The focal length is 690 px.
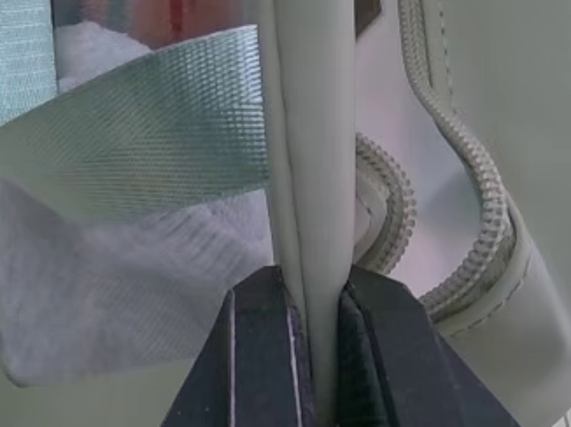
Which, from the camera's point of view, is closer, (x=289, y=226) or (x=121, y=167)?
(x=289, y=226)

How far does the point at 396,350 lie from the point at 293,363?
0.036 ft

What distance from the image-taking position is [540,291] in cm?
10.5

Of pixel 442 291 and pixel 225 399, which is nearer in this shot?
pixel 225 399

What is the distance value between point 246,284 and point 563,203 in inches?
2.30

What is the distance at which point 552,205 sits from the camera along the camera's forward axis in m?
0.11

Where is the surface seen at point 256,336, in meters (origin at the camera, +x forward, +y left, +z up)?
(0.072, 0.003, -0.013)

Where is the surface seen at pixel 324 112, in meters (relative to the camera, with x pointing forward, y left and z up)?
(0.086, -0.005, 0.012)

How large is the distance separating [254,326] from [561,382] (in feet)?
0.20

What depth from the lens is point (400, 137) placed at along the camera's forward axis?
106 millimetres

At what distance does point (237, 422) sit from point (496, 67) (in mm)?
82

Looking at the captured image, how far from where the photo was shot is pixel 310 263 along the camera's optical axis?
83mm

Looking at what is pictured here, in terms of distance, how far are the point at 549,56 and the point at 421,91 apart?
27mm

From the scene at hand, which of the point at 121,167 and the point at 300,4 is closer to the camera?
the point at 300,4

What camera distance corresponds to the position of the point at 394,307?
0.257 ft

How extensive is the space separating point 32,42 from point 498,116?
0.09m

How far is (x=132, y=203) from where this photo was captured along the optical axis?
0.380ft

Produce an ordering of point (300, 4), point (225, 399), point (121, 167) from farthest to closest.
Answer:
point (121, 167) > point (300, 4) > point (225, 399)

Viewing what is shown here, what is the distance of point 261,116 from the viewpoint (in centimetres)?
9.0

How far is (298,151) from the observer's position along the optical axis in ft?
0.28

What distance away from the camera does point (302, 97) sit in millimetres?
86

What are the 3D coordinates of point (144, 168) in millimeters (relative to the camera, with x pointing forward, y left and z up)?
(108, 22, 7)

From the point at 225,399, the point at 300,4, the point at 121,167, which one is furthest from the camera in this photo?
the point at 121,167
